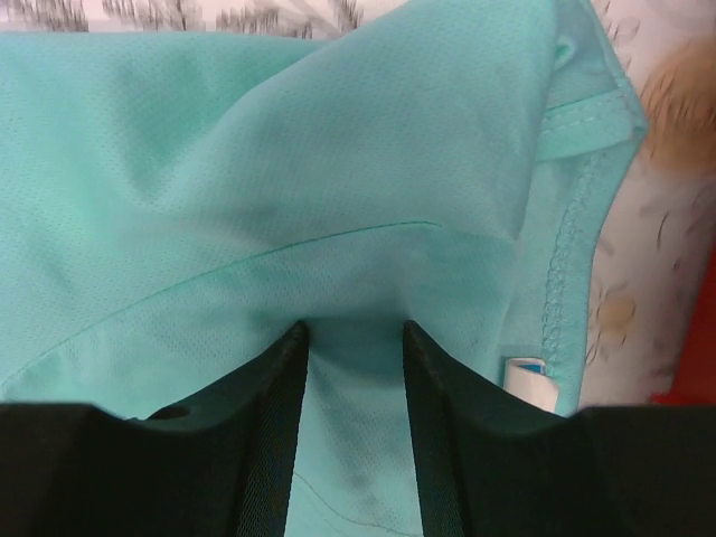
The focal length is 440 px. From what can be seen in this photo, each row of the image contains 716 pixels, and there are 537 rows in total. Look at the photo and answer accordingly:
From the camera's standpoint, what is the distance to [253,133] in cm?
11.7

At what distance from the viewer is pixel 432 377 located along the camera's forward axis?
94 millimetres

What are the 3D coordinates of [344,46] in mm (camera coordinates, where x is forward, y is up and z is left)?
(113, 59, 4)

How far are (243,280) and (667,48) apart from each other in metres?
0.138

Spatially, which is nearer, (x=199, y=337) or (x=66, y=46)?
(x=66, y=46)

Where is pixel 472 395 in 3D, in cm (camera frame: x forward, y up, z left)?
(8.5, -2.4, -2.2)

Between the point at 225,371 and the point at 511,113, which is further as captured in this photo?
the point at 225,371

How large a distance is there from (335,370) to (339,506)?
59mm

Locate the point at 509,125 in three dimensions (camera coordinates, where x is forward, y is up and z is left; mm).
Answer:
(120, 40, -41)

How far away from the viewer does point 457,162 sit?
123mm

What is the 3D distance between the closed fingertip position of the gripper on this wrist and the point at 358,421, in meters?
0.034

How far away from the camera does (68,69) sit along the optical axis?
114 mm

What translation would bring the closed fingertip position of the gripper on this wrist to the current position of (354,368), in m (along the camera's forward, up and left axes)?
(0.001, -0.013, 0.000)

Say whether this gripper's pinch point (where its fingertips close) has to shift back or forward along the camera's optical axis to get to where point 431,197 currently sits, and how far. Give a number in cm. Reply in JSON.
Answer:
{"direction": "back", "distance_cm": 2.1}

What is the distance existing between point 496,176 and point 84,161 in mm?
116

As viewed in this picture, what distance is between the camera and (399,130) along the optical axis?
0.396 ft

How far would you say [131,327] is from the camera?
14.1 centimetres

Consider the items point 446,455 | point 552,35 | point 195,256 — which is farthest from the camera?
point 195,256

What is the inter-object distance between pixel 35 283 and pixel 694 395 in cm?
21.4

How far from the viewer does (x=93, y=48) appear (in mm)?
113

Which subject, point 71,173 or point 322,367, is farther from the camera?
point 322,367

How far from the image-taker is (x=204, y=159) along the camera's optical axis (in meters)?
0.119

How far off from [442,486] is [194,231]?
0.095m

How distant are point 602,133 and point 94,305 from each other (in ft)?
0.532

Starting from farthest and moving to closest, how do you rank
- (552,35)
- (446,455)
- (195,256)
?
(195,256), (552,35), (446,455)

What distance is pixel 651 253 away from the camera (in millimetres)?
141

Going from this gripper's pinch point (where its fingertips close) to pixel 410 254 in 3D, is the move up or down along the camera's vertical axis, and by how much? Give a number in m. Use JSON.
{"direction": "up", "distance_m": 0.025}
